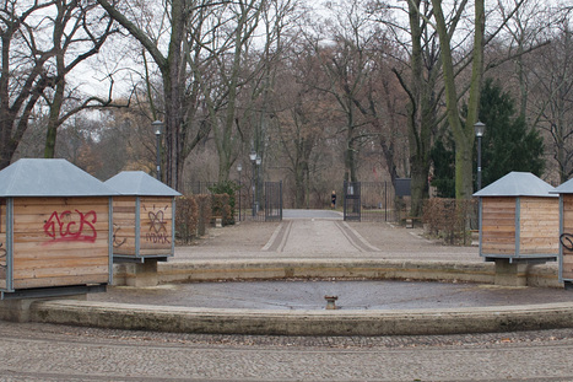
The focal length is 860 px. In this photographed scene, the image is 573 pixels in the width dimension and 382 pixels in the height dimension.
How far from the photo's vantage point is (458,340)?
8839 mm

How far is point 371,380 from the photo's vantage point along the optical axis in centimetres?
703

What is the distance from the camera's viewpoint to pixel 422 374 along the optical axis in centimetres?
725

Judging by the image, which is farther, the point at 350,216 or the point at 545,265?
the point at 350,216

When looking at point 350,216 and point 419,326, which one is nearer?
point 419,326

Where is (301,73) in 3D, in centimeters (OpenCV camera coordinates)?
(89, -691, 5022)

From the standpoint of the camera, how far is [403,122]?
50043mm

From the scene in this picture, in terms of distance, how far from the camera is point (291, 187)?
231 ft

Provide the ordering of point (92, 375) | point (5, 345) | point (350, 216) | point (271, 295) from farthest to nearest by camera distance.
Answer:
point (350, 216) → point (271, 295) → point (5, 345) → point (92, 375)

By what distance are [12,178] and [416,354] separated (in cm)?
509

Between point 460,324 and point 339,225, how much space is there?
29674 millimetres

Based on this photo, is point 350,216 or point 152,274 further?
point 350,216

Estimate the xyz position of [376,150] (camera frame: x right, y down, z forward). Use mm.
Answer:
(6750, -3038, 64066)

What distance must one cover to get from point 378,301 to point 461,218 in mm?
14125

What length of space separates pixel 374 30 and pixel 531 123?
1394 cm

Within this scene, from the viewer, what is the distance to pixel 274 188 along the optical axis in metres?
47.1

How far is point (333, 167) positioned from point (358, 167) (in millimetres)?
5933

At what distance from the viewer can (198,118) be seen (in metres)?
45.1

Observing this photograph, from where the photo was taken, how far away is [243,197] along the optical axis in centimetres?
5225

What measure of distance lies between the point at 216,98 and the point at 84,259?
34722mm

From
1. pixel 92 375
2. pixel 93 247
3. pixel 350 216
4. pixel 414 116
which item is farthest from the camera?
pixel 350 216

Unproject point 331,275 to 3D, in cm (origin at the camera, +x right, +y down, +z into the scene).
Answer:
(78, 144, 1452)

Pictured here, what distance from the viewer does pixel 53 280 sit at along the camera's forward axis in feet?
33.7
